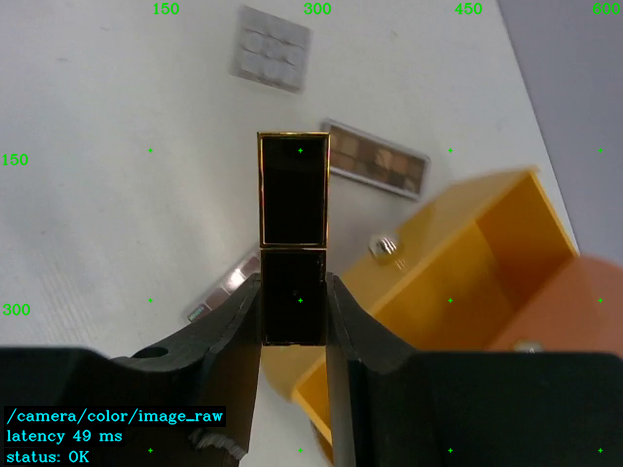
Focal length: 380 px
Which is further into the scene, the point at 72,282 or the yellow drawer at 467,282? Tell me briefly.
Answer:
The yellow drawer at 467,282.
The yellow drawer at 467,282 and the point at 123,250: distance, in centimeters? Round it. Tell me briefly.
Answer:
That's roughly 32 cm.
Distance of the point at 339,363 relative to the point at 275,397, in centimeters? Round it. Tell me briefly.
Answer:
Straight line: 33 cm.
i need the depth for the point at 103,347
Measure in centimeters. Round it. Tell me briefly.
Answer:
32 cm, roughly.
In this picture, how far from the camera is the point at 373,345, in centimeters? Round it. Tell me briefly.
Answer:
Its depth is about 8 cm.
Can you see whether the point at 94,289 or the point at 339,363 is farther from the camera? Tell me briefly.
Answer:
The point at 94,289 sits farther back.
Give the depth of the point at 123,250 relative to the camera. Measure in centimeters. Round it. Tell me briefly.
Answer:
Depth: 33 cm.
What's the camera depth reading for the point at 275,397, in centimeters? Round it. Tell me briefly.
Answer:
Estimated at 37 cm.
